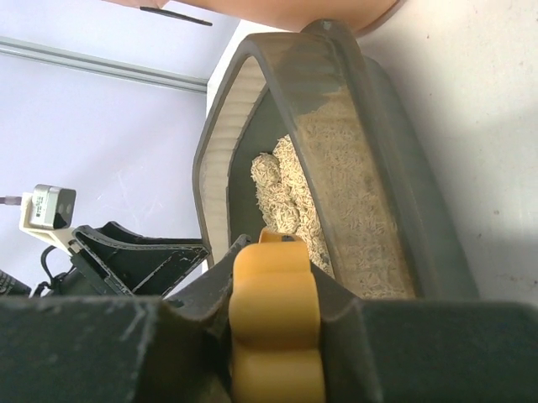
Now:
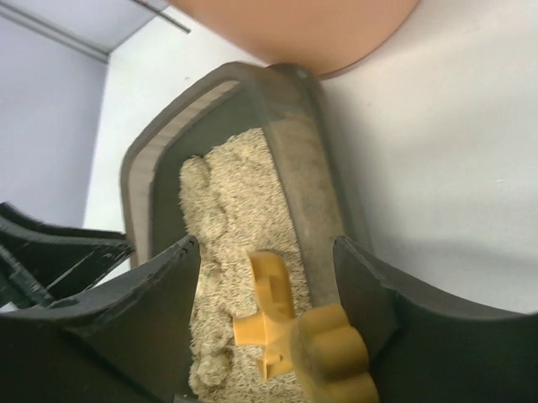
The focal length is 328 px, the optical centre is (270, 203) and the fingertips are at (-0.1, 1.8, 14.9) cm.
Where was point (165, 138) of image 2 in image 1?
[227, 140]
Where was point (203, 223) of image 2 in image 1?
[277, 220]
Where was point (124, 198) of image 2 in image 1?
[198, 204]
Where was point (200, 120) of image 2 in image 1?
[255, 114]
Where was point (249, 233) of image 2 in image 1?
[317, 224]
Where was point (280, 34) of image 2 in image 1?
out of view
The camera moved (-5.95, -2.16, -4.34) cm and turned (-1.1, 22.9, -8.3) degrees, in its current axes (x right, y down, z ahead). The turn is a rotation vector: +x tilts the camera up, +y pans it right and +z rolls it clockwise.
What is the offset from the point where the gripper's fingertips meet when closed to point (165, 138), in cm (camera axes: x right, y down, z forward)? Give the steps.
Match in image 1: (227, 140)
Lens distortion: small
Corrected for the turn = (227, 140) rotated by (1.1, -22.9, 8.3) degrees = (90, 107)
Disparity in x = 90 − 165 = -75 px
Pixels from centre = 90 − 270 = -180 px
Depth = (focal length × move right − pixels from centre × move ahead) / disparity = (328 × (-5.95) − (-180) × (-4.34)) / (-75) = (-1951.6 − 781.2) / (-75) = -2732.8 / (-75) = 36.4 cm
Right of the camera = (x − centre x) × depth / focal length = (165 − 270) × 36.4 / 328 = -11.7 cm
Down from the camera = (y − centre y) × depth / focal length = (138 − 203) × 36.4 / 328 = -7.2 cm
Offset = (right, down, depth) − fingertips = (-11.7, -7.2, 36.4) − (-0.1, 1.8, 14.9) = (-11.6, -9.0, 21.5) cm
Between the fingers? no
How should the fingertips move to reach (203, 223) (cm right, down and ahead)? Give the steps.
Match in image 1: (277, 220)
Lens distortion: small
Corrected for the turn = (277, 220) rotated by (1.1, -22.9, 8.3) degrees = (138, 205)
Disparity in x = 138 − 203 = -65 px
Pixels from centre = 138 − 270 = -132 px
Depth = (focal length × move right − pixels from centre × move ahead) / disparity = (328 × (-5.95) − (-132) × (-4.34)) / (-65) = (-1951.6 − 572.88) / (-65) = -2524.48 / (-65) = 38.8 cm
Right of the camera = (x − centre x) × depth / focal length = (203 − 270) × 38.8 / 328 = -7.9 cm
Down from the camera = (y − centre y) × depth / focal length = (223 − 203) × 38.8 / 328 = 2.4 cm
Offset = (right, down, depth) − fingertips = (-7.9, 2.4, 38.8) − (-0.1, 1.8, 14.9) = (-7.8, 0.6, 23.9) cm
Between the fingers? no
